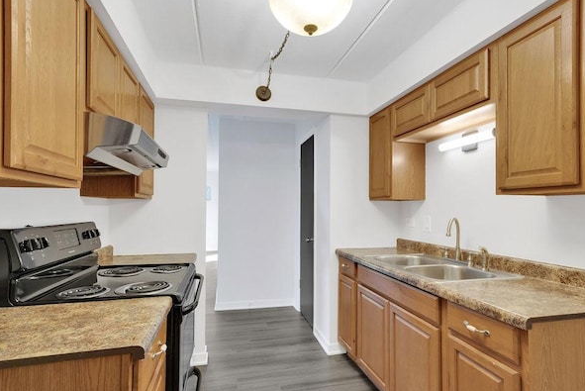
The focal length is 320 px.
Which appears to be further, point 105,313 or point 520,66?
point 520,66

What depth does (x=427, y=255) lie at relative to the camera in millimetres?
2492

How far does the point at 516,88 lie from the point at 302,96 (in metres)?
1.66

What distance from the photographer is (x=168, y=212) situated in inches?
105

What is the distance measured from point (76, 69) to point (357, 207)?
90.7 inches

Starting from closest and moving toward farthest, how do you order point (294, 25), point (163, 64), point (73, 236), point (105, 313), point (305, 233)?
point (105, 313), point (294, 25), point (73, 236), point (163, 64), point (305, 233)

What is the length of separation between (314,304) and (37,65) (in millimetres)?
2916

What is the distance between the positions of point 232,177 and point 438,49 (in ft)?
8.88

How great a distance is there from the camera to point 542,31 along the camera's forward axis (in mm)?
1392

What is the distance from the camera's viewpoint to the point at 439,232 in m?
2.48

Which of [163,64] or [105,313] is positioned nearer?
[105,313]

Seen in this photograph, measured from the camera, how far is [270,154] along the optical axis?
4.11m

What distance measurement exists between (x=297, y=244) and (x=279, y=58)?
90.1 inches

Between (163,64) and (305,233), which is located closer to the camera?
(163,64)

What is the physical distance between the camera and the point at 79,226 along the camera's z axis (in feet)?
5.85

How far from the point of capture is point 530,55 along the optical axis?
144 cm

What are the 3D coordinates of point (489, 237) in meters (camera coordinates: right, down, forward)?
(1.26, 0.27, 2.00)

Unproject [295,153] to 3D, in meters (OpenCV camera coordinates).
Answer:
(0.04, -0.55, 4.16)

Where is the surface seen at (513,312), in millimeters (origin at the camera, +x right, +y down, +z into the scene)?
(790, 418, 1115)

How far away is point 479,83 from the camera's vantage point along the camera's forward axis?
1.72m

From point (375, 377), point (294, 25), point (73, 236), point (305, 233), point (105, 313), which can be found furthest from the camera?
point (305, 233)

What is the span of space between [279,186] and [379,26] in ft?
7.91

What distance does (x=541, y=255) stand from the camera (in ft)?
5.46
